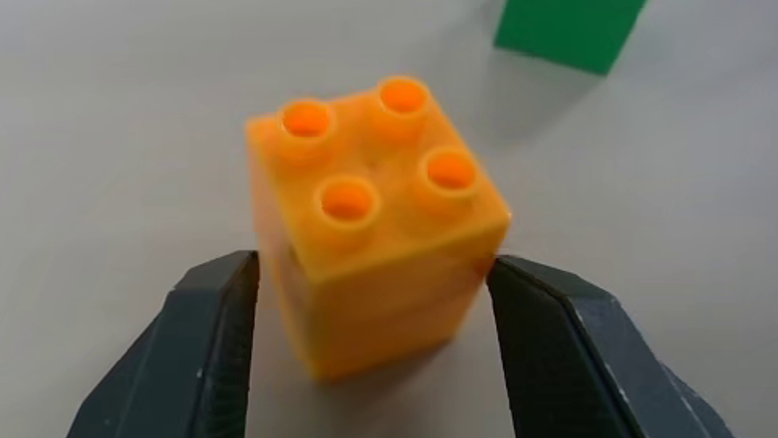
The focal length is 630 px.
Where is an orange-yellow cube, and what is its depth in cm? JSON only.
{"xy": [376, 219], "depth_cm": 8.3}
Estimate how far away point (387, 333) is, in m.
0.103
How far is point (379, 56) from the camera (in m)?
0.158
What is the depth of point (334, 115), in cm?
9.3
